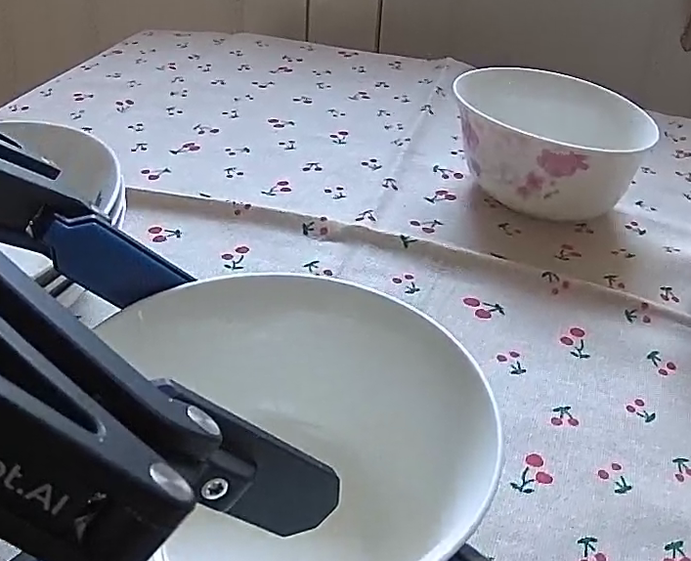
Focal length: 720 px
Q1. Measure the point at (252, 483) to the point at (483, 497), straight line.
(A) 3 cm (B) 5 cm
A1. (B) 5 cm

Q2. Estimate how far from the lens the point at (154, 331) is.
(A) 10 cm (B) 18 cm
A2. (B) 18 cm

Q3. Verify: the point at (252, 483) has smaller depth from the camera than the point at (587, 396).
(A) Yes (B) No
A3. (A) Yes

